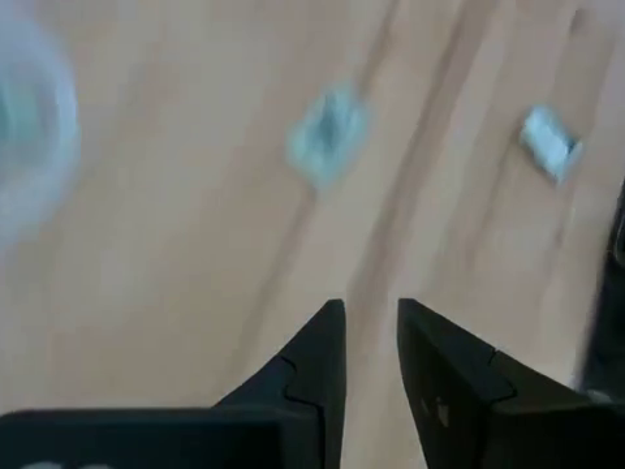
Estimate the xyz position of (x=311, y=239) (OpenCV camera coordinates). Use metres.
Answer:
(0.000, 0.003, 0.246)

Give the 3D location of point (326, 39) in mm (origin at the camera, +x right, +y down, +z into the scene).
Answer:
(9, -122, 265)

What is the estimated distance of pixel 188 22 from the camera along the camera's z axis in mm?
241

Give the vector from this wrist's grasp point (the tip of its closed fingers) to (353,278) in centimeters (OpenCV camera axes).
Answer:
(1.0, 0.6, 14.2)

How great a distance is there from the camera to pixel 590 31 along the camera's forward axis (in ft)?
1.107

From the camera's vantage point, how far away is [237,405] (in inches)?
2.28

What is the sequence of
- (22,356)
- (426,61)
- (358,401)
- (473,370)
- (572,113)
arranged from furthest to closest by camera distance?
1. (572,113)
2. (426,61)
3. (358,401)
4. (22,356)
5. (473,370)

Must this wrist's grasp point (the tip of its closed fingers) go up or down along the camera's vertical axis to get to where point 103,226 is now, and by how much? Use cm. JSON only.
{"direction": "up", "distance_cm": 2.4}

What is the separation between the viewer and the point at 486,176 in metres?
0.289

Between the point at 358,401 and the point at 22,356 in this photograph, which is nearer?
the point at 22,356

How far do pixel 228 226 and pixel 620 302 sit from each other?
11.21 inches

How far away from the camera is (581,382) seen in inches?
11.52

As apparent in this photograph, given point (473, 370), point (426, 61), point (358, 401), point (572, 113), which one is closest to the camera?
point (473, 370)

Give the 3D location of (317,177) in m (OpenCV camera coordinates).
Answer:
(0.003, -0.034, 0.252)

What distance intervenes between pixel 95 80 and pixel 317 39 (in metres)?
0.129

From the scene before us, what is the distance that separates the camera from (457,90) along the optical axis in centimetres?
29.0

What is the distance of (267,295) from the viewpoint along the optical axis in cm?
23.5

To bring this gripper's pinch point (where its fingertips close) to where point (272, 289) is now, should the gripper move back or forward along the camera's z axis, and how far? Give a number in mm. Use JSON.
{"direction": "forward", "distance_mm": 128}

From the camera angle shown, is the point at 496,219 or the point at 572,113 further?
the point at 572,113

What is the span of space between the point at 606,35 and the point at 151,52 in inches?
14.11

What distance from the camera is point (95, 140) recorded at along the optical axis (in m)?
0.220

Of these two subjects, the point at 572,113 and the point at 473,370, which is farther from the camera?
the point at 572,113

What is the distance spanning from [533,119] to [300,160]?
0.583ft

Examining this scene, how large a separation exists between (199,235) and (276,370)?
0.171 metres

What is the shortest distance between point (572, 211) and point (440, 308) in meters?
0.138

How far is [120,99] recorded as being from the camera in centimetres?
22.6

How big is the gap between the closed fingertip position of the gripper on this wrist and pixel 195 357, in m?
0.142
